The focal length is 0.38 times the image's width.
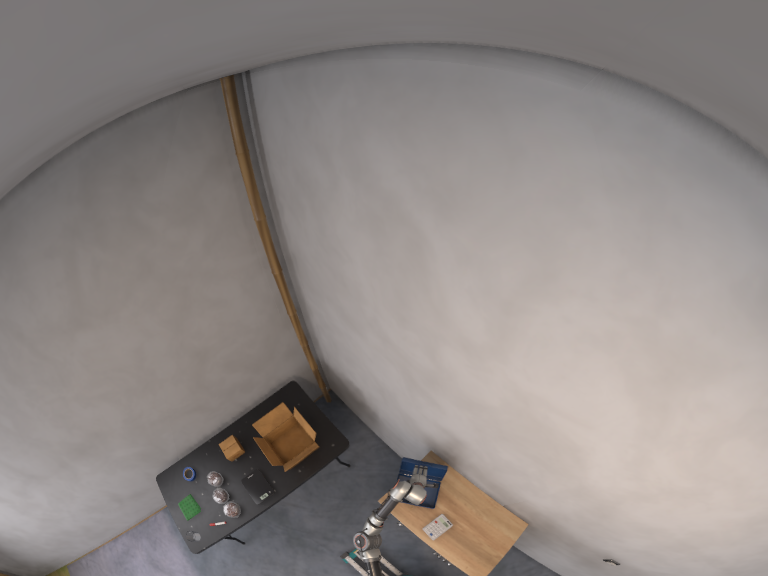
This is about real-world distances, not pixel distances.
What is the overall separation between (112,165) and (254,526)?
9.308 feet

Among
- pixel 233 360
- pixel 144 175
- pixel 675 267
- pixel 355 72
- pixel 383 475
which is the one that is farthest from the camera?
pixel 383 475

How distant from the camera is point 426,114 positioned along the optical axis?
505 millimetres

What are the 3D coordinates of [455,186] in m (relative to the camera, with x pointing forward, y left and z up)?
(0.558, -0.146, 0.207)

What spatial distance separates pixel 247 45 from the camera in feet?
0.669

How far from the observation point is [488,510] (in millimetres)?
1261

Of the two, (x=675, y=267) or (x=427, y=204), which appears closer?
(x=675, y=267)

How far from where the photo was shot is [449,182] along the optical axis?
56.3cm

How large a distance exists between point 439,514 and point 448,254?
4.887 feet

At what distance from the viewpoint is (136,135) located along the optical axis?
755mm

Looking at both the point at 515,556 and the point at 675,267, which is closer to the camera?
the point at 675,267

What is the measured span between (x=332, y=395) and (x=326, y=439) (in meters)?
1.037

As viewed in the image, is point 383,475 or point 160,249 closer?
point 160,249

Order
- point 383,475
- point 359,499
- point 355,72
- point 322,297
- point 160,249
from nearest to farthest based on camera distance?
point 355,72 < point 160,249 < point 322,297 < point 359,499 < point 383,475

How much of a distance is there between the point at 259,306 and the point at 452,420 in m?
1.304

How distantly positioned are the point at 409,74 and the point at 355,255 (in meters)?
0.644

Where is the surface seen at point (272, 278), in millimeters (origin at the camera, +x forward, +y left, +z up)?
(1693, 681, 58)

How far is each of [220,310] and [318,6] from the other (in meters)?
1.700

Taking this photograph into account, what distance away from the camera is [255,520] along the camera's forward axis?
6.079 feet

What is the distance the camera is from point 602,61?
0.173m

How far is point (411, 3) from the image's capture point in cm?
11.0

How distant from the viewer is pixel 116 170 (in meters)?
0.758

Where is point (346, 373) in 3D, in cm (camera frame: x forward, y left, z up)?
(201.1, 26.8, -61.0)
